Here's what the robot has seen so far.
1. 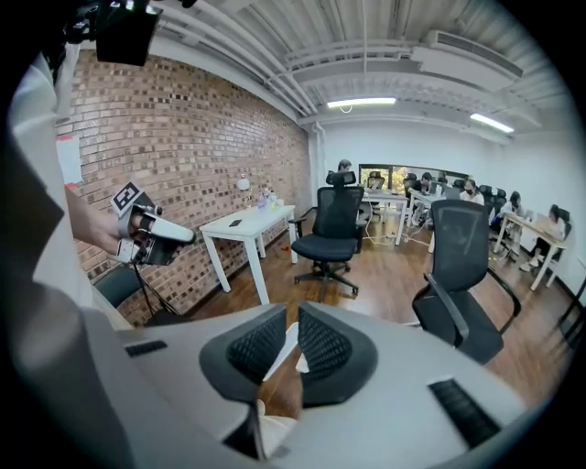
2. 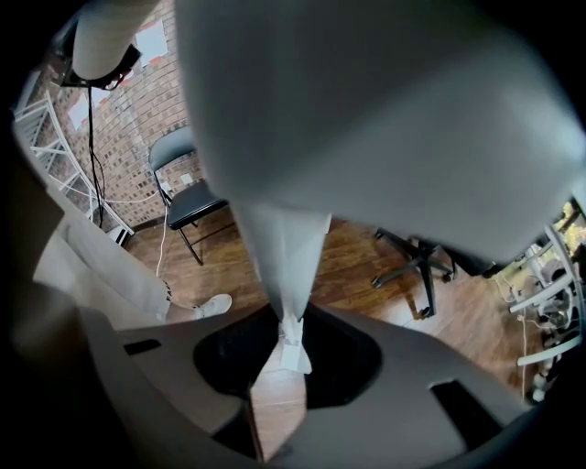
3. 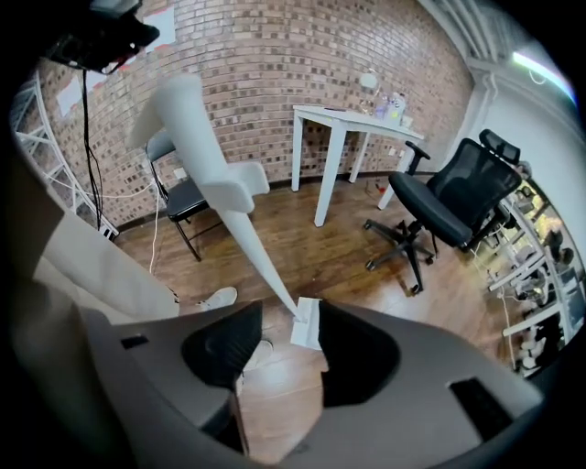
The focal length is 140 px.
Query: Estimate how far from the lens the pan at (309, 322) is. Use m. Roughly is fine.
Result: That's 0.6 meters.
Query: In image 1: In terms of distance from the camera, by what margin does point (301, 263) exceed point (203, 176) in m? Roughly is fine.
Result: It's 0.6 meters farther away.
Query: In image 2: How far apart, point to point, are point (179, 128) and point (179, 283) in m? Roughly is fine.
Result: Straight line: 1.1 meters.
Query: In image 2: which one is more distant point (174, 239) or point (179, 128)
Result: My answer is point (174, 239).
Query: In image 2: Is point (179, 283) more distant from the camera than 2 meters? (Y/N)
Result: N.
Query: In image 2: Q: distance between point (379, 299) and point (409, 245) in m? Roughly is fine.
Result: Somewhere around 0.4 meters.
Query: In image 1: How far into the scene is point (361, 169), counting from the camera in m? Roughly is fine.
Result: Roughly 3.3 meters.
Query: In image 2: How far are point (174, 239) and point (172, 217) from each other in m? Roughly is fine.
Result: They're about 0.7 meters apart.
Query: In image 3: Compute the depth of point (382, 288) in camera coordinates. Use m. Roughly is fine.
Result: Roughly 0.7 meters.
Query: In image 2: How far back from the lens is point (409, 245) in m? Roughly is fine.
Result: Maybe 0.7 meters.
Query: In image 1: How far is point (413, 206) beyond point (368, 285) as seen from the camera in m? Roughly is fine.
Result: The gap is 1.1 meters.
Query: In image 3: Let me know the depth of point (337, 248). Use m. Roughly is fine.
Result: 0.9 meters, roughly.
